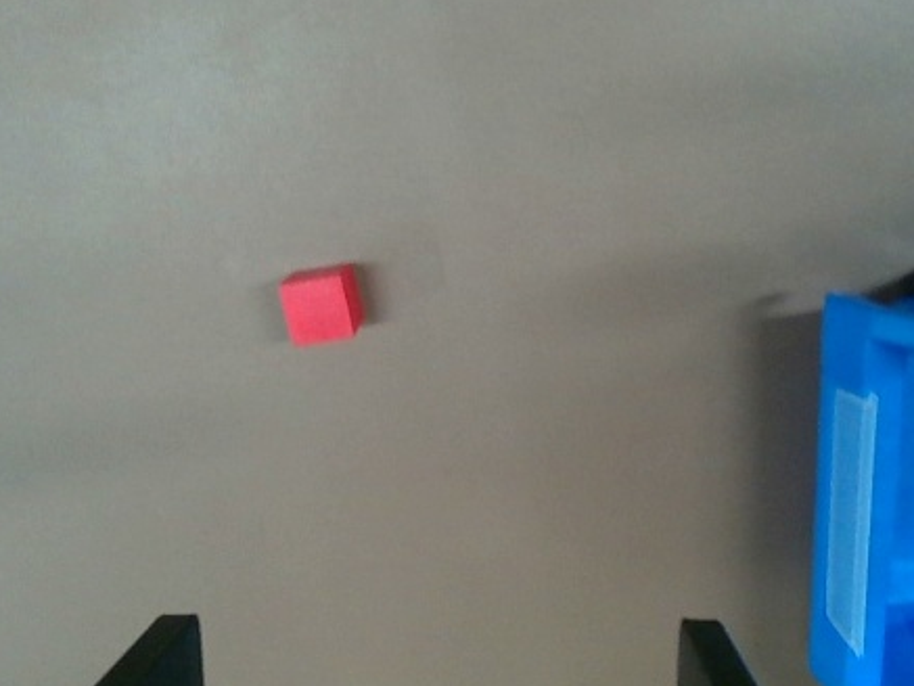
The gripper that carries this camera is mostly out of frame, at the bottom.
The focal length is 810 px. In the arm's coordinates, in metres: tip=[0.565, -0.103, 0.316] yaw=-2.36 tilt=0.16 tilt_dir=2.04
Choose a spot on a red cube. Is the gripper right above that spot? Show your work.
Red cube: pixel (323, 304)
Where the gripper would land: (497, 342)
Offset right in the picture ≈ -0.093 m
Offset up in the picture ≈ 0.029 m
Picture right, in the arm's axes = (cos(yaw), sin(yaw)) = (cos(-2.36), sin(-2.36)) = (-0.710, -0.704)
Picture up, in the arm's axes = (-sin(yaw), cos(yaw)) = (0.704, -0.710)
Move = offset right · picture right + offset up · picture up = -0.093 · (-0.710, -0.704) + 0.029 · (0.704, -0.710) = (0.086, 0.045) m
Goal = tip + move = (0.565, -0.103) + (0.086, 0.045) = (0.651, -0.058) m
Distance to move = √(0.086² + 0.045²) = 0.097 m
Lined up (within 0.02 m)? 0.097 ≥ 0.02, so no
